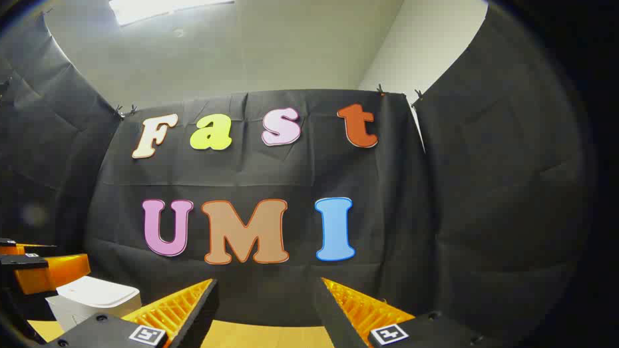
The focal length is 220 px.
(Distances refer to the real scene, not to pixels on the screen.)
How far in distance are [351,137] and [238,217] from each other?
29.01 inches

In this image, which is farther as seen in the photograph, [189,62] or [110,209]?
[189,62]

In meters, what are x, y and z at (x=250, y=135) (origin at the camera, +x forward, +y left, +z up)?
(1.110, 0.298, 0.237)

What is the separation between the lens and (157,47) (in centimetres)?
163.6

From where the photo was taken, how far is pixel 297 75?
2758mm

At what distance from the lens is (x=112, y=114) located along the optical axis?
1.057 metres

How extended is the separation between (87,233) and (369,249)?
5.168 ft

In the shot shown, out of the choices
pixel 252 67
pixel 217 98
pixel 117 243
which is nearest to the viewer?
pixel 117 243

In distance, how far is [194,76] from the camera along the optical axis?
2.310 m

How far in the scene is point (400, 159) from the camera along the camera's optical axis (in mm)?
1101

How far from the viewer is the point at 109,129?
3.431 feet

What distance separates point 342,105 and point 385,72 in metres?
1.364

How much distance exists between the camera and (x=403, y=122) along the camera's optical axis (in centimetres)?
124.3

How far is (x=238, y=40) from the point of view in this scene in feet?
6.535

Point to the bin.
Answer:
[91, 300]

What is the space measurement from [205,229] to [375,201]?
78.2cm

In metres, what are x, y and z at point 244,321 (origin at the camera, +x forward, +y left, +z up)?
(0.689, 0.236, -0.690)

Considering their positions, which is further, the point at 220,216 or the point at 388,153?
the point at 388,153
